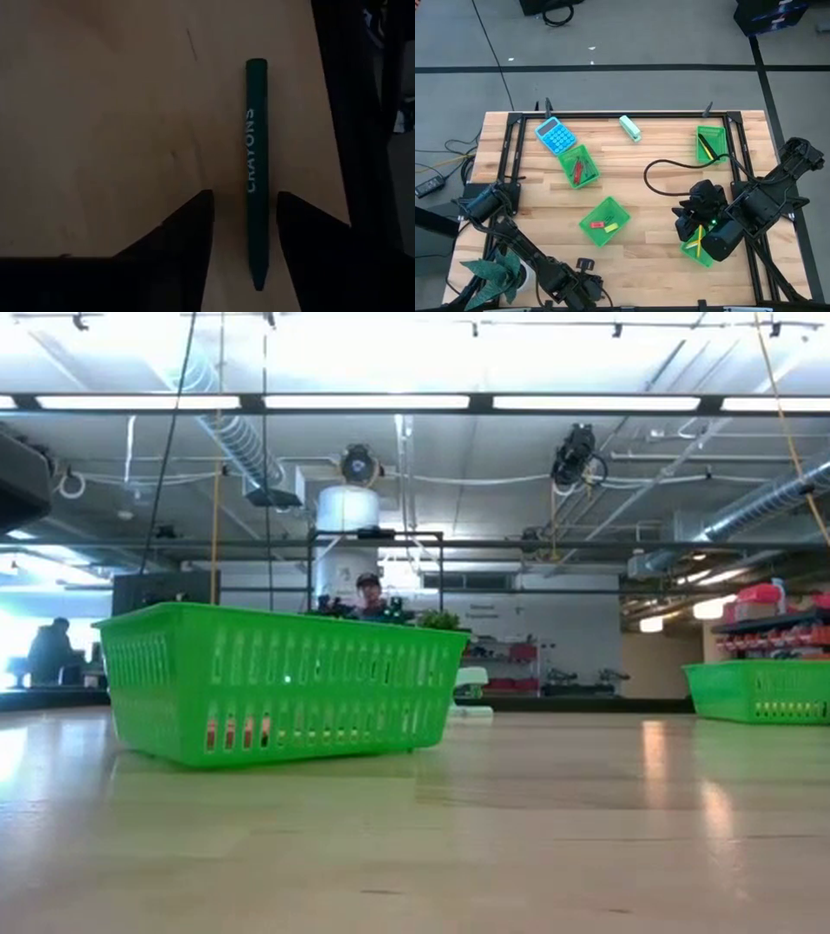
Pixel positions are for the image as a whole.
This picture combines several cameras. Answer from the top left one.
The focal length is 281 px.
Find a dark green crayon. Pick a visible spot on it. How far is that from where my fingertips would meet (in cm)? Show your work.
Where the fingertips would meet: at (249, 207), depth ≈ 11.0 cm
Dark green crayon: at (256, 156), depth ≈ 10.8 cm
Ahead = object depth - fingertip depth = 10.8 - 11.0 = -0.2 cm
Right of the fingertips ≈ 0.3 cm
Down from the fingertips ≈ -2.0 cm
Straight-line distance = √(ahead² + right² + down²) = √((-0.2)² + 0.3² + (-2.0)²) = 2.0 cm
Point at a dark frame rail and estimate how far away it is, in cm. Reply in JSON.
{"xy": [351, 112], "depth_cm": 11.5}
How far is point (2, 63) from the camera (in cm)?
10.4
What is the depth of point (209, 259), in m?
0.096
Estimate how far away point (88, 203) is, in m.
0.109
